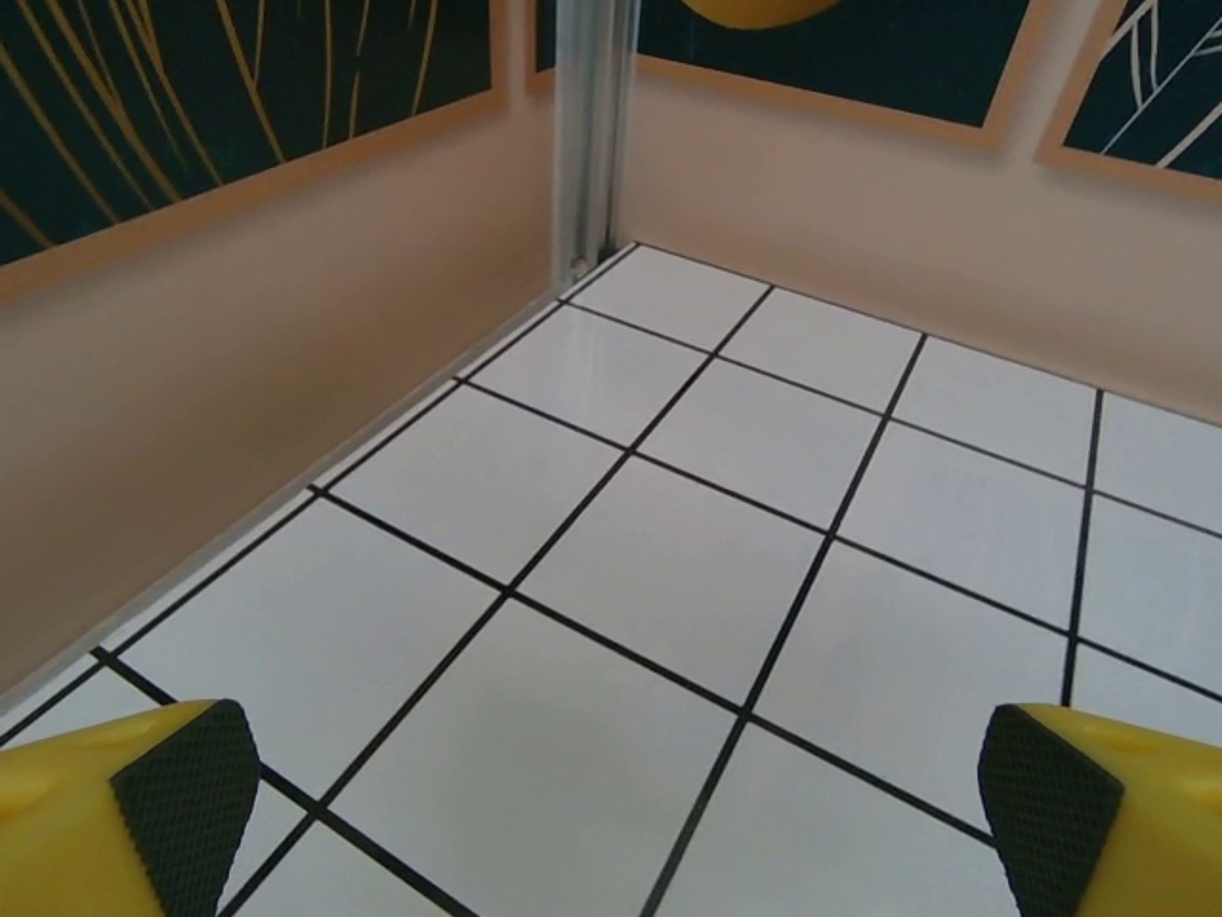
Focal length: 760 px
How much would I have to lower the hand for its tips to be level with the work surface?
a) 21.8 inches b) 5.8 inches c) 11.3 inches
b
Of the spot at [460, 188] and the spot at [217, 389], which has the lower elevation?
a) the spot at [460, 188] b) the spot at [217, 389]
b
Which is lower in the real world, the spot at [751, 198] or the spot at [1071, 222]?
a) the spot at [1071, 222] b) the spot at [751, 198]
b
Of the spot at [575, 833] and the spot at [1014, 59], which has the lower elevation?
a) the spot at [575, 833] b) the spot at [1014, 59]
a
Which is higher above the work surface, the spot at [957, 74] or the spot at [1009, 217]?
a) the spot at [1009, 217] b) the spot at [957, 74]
b
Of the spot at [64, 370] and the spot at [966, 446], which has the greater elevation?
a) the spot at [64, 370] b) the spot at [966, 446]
a
